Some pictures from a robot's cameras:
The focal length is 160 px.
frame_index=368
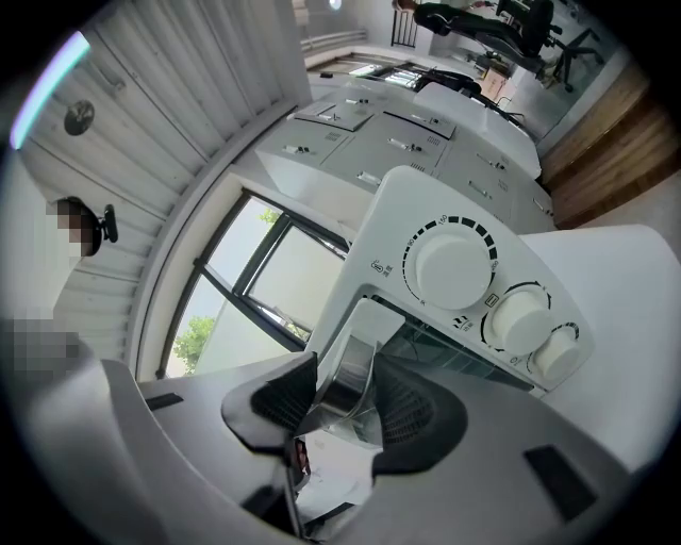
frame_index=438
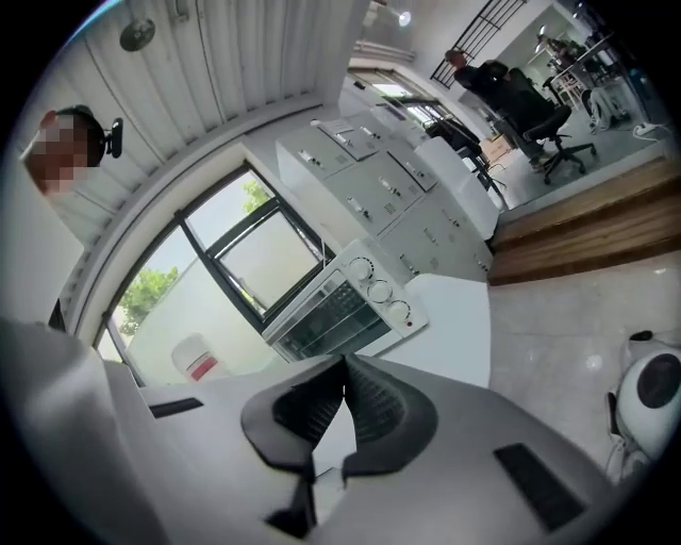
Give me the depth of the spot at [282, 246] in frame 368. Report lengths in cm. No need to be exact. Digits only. 146
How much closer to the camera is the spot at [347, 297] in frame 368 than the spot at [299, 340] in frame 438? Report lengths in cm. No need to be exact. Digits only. 35
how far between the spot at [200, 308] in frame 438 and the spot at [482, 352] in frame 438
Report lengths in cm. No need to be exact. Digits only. 191
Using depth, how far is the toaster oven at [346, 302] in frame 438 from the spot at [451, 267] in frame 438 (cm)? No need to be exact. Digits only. 95
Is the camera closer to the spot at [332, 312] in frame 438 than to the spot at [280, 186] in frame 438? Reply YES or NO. YES
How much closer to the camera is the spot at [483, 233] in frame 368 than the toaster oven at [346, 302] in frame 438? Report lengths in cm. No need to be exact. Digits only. 33
